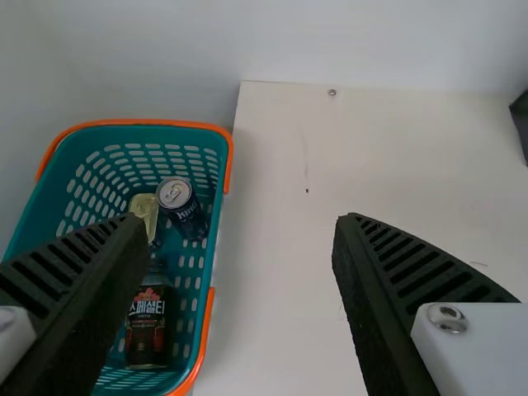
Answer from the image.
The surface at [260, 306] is 0 cm above the table.
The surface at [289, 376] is 0 cm above the table.
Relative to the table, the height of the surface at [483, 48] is 9 cm.
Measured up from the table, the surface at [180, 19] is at 12 cm.
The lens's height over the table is 44 cm.
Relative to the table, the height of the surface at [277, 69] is 3 cm.
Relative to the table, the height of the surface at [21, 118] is 4 cm.
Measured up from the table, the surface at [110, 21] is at 11 cm.
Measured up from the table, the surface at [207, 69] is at 2 cm.
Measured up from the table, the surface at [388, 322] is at 36 cm.
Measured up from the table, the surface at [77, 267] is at 36 cm.
